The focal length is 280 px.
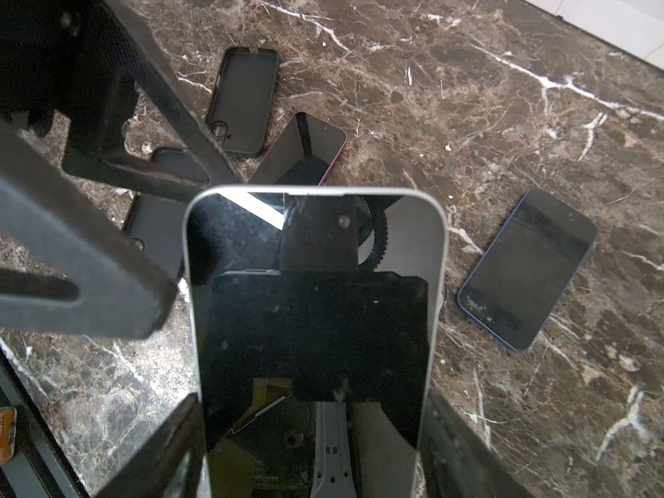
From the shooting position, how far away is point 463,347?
263mm

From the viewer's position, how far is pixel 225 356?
3.11 inches

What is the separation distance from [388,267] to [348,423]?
0.166ft

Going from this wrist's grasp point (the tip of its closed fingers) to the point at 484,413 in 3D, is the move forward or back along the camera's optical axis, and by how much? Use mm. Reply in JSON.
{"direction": "forward", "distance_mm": 154}

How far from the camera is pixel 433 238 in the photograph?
0.245 feet

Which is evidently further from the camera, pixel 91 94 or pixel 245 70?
pixel 245 70

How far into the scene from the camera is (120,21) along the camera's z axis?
3.74 inches

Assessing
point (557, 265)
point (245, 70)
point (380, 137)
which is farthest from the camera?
point (245, 70)

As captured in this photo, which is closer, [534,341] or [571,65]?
[534,341]

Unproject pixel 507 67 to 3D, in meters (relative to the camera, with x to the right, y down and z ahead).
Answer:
(0.213, -0.207, 0.353)

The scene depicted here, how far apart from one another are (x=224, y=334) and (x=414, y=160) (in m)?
0.29

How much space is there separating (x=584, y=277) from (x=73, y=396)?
49.4cm

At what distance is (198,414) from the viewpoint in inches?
3.26

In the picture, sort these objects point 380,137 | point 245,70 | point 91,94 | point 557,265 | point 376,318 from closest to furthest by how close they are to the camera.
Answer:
point 376,318, point 91,94, point 557,265, point 380,137, point 245,70

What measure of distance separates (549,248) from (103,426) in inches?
17.36

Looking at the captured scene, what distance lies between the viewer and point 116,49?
9.8 centimetres

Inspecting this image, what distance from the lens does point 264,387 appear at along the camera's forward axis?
3.27 inches

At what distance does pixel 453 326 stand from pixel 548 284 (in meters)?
0.09

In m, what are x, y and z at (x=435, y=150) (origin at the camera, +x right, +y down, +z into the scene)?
(0.115, -0.103, 0.320)

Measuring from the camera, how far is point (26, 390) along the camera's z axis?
244 mm

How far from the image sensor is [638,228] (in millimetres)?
297

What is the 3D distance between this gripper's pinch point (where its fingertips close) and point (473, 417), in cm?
21.6

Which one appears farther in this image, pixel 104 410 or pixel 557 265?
pixel 557 265

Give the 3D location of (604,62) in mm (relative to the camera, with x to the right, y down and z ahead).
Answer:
(325, -209, 356)

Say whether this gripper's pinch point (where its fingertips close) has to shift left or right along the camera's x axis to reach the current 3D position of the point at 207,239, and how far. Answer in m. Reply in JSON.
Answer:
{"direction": "left", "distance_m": 0.025}

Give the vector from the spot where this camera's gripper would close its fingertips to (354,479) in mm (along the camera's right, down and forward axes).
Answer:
(15, 25, 3)

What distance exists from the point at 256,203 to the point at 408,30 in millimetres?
413
